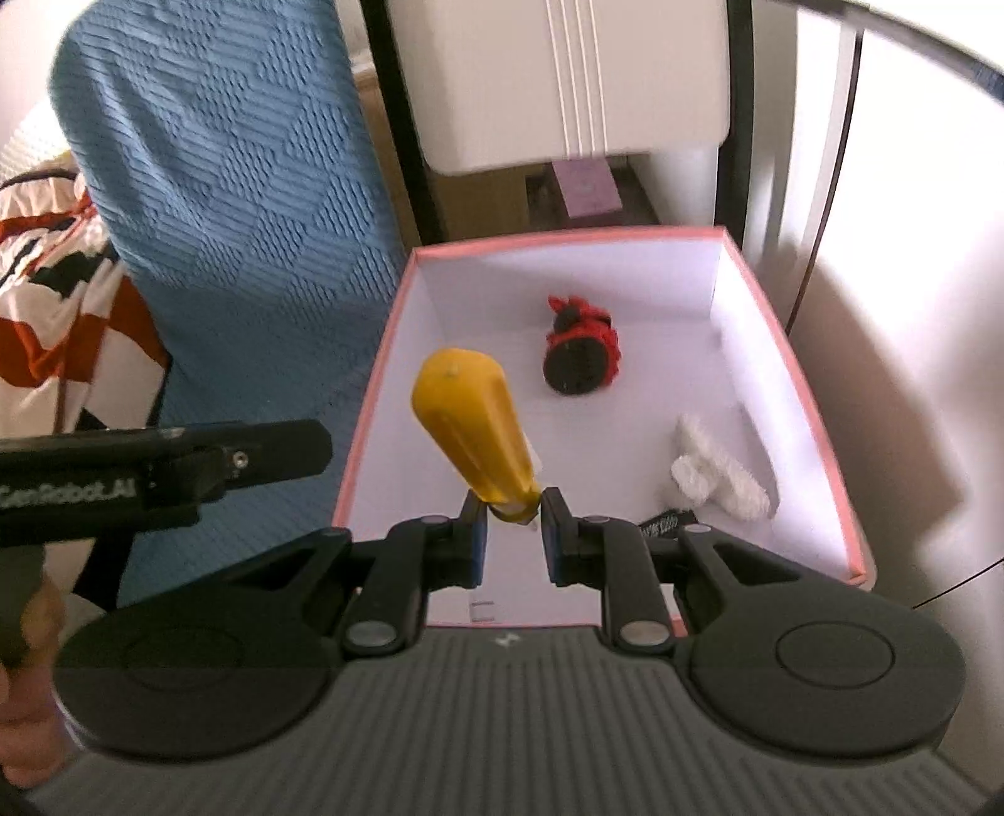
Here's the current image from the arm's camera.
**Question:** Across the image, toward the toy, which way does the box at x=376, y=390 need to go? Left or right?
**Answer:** right

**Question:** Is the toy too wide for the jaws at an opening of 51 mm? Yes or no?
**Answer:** yes

